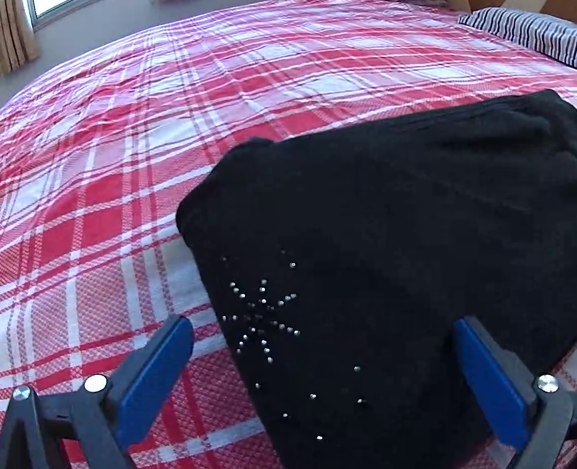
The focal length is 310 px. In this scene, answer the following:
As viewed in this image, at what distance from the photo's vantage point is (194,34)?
64.9 centimetres

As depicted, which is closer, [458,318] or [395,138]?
[458,318]

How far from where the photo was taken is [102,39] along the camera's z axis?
1536 mm

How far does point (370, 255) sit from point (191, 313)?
8.7cm

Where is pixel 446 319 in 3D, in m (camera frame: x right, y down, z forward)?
(0.058, 0.033, 0.102)

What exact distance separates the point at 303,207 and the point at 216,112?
0.633 ft

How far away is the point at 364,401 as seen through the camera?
0.301 feet

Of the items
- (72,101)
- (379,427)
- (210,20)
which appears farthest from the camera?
(210,20)

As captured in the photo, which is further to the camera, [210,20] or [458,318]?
[210,20]

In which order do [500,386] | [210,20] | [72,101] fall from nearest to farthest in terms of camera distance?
[500,386] → [72,101] → [210,20]

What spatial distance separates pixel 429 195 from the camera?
0.436ft

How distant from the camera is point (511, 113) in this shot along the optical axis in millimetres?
156

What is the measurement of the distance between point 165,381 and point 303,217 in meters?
0.083

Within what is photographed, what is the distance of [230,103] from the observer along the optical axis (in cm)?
28.7

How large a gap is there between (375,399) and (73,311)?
6.11 inches

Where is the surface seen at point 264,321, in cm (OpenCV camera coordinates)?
(-0.9, 3.2, 11.2)

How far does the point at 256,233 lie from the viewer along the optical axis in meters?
0.130

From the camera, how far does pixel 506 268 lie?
0.367ft

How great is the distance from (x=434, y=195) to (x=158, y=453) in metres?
0.167

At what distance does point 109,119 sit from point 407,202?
1.121 ft

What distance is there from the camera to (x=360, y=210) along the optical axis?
129 mm

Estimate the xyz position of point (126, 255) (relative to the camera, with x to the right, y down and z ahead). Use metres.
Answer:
(-0.094, 0.012, 0.161)
